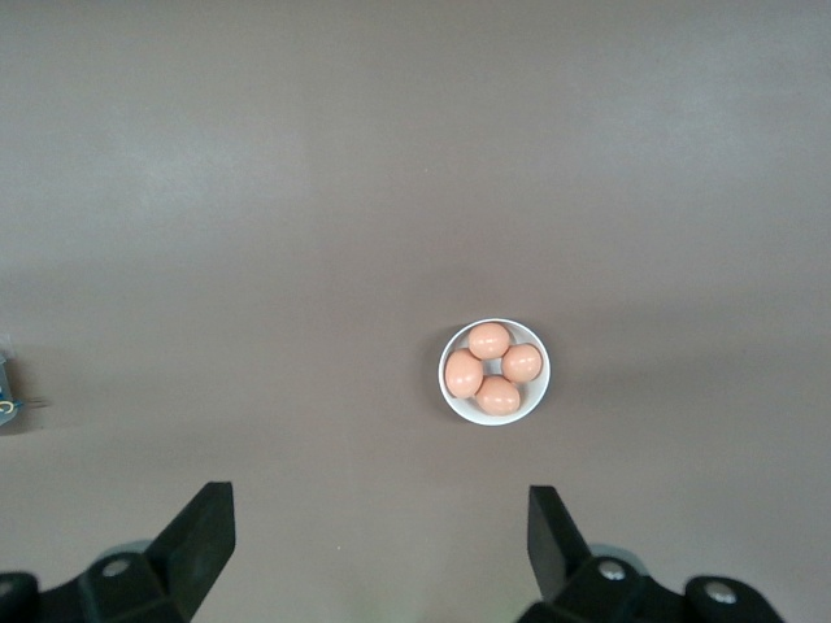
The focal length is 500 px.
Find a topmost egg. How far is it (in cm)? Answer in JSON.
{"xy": [488, 340], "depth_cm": 52.8}
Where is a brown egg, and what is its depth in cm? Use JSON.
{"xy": [497, 399], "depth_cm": 52.8}
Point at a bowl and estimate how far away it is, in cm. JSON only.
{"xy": [533, 390], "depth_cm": 54.9}
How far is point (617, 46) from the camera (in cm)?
52.3
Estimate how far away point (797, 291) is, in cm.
56.9
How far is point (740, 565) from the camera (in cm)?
62.1
